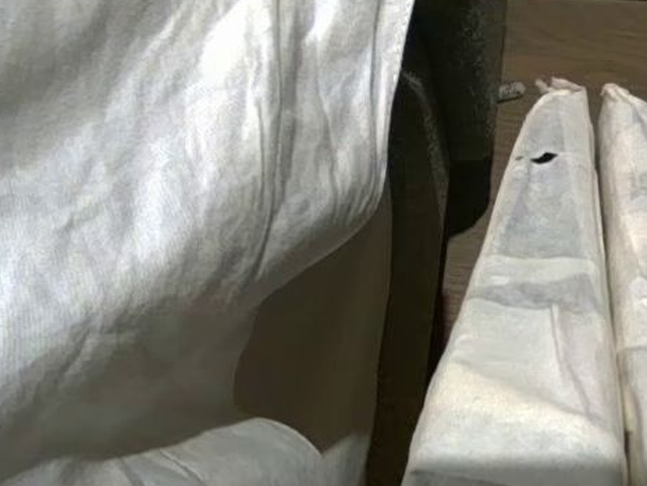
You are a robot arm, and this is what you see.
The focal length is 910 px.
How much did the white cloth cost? Can't tell from the photo.
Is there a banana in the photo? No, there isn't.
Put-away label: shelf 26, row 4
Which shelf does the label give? Shelf 26
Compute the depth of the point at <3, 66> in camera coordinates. 166 millimeters
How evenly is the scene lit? It is lit unevenly, with bright patches on the white cloth and deep shadows beside it.
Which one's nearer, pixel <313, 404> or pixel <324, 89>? pixel <324, 89>
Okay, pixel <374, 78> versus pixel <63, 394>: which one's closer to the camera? pixel <63, 394>
